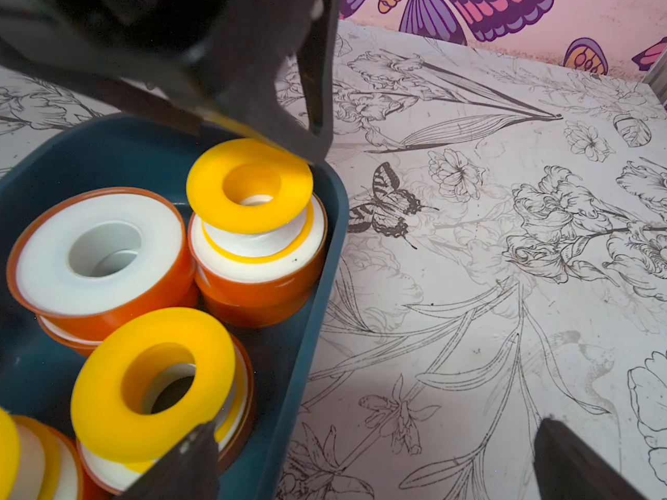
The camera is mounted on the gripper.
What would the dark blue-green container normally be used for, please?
It is normally used for holding and carrying small items.
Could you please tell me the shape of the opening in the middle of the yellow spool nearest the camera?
The opening is round.
Which would the camera see as farther away: the point at (126,170) or the point at (294,441)?
The point at (126,170).
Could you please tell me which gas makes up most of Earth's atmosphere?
Nitrogen gas
Need depth of the point at (134,202) from the camera. Write numbers in words.
Two hundred two millimetres.
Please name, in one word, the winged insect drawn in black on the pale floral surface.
Butterfly
